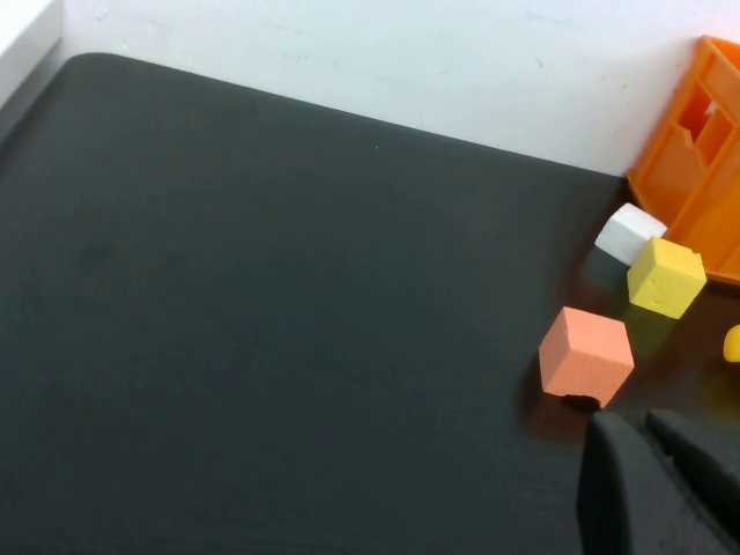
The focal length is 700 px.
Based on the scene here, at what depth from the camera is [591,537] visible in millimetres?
107

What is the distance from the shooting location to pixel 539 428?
1.228ft

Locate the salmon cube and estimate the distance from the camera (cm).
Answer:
(587, 354), 37.5 cm

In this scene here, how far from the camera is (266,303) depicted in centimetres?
39.1

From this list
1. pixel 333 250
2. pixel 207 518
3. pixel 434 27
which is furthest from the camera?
pixel 434 27

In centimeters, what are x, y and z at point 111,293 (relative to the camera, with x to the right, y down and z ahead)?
(-13.3, 0.3, 36.8)

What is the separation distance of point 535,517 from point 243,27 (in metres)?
0.415

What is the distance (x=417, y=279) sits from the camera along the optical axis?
17.45 inches

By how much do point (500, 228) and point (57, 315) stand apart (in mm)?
308

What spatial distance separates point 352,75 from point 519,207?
0.173 m

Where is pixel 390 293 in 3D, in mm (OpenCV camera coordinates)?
(15, 4, 426)

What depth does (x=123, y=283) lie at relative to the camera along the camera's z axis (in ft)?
1.230

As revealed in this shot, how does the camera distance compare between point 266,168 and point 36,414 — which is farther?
point 266,168

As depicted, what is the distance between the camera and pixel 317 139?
0.543 m

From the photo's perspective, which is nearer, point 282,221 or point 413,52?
point 282,221

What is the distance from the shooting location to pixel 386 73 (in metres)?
0.569

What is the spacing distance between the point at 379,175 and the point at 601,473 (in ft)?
1.446

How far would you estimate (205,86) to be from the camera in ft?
1.833
